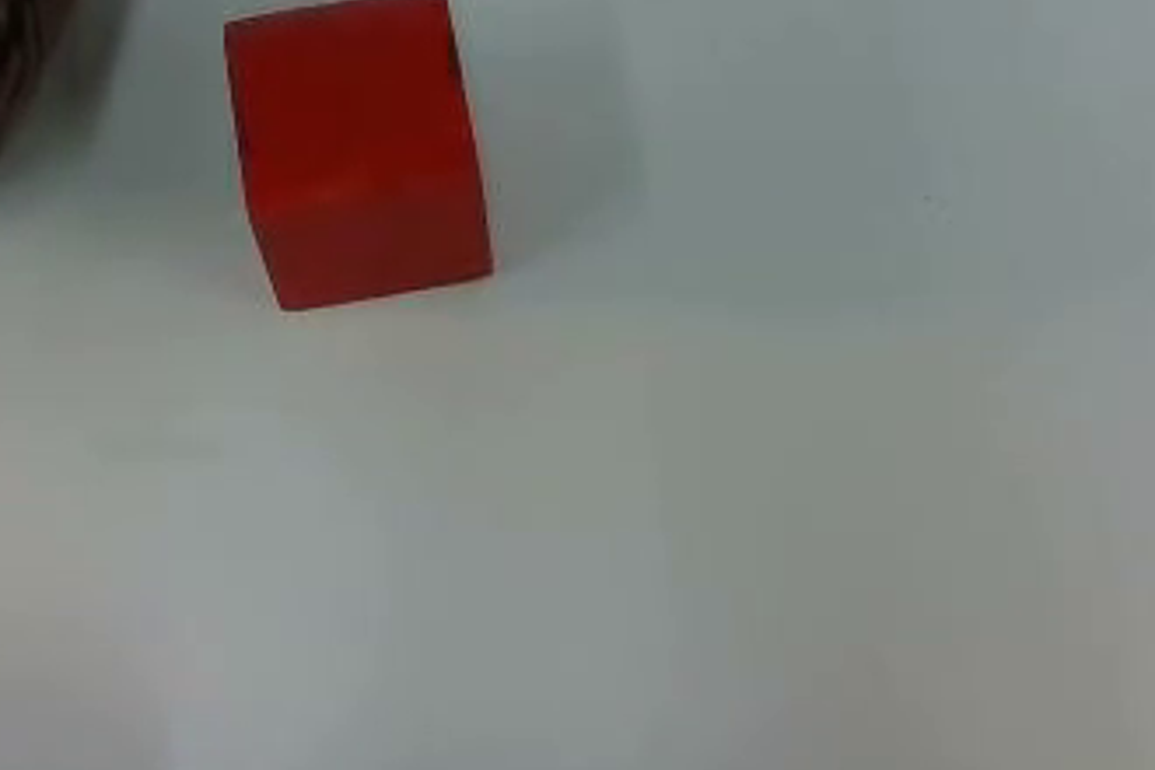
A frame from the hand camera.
the red cube, width
(Unit: cm)
4.7 centimetres
What's the distance to the red cube from the camera position (cm)?
44.3 centimetres
